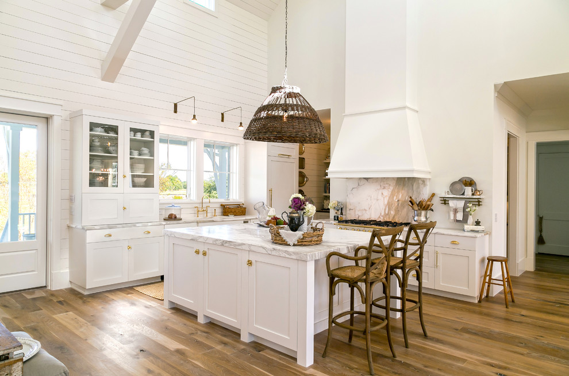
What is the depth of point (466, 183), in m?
5.137
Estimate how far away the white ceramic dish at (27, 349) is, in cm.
179.6
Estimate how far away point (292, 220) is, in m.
3.195
